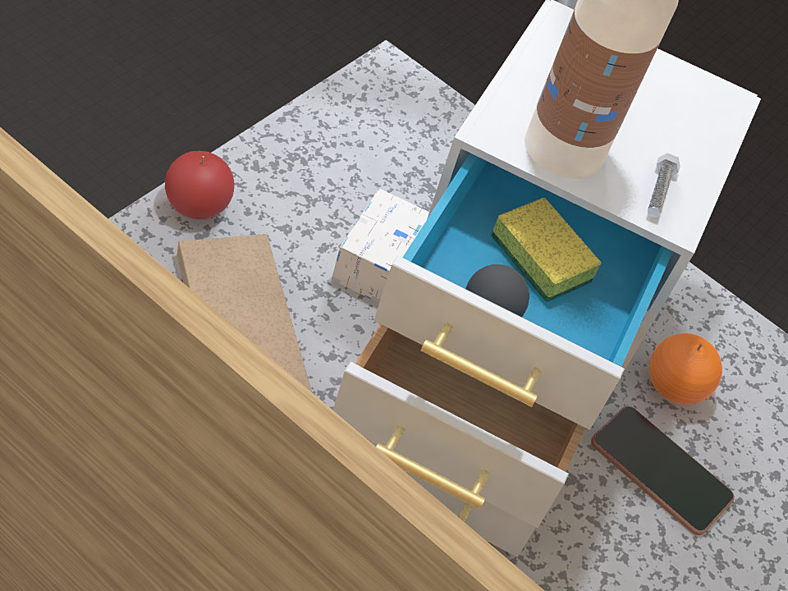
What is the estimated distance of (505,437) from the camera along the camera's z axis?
121.4cm

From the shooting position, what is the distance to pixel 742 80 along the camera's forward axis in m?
3.23

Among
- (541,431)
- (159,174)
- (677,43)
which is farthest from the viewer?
(677,43)

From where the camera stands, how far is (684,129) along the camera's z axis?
125.0 cm

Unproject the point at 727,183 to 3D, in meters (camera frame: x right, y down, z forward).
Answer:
(0.760, -0.255, 2.992)

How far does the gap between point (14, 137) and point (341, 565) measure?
2122 mm

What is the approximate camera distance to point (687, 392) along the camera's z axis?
136.9 centimetres

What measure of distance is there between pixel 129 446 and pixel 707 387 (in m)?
0.74

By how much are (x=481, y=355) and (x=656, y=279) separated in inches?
6.86

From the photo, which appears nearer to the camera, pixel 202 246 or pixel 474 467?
pixel 474 467

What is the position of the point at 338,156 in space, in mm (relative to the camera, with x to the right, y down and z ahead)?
(-65, -163, 1537)

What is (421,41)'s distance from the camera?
3.08 metres

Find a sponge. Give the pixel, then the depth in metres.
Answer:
[545,249], 1.201 metres

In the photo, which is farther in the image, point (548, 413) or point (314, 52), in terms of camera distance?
point (314, 52)

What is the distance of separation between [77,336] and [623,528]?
69.9 cm

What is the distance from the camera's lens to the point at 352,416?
1.17m

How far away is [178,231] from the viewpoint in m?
1.42

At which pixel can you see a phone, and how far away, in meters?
(663, 469), 1.346 meters

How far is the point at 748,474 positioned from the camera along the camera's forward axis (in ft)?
4.51
